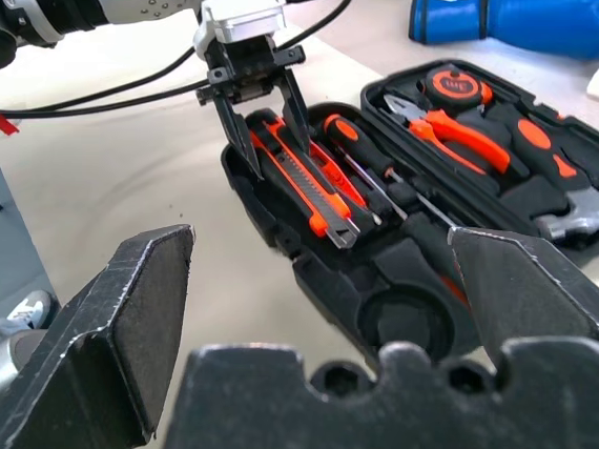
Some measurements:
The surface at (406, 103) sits thirty-nine centimetres from the camera.
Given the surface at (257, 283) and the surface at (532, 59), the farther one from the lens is the surface at (532, 59).
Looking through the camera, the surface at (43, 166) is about thirty-seven centimetres away.
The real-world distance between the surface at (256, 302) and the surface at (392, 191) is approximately thirteen centimetres.
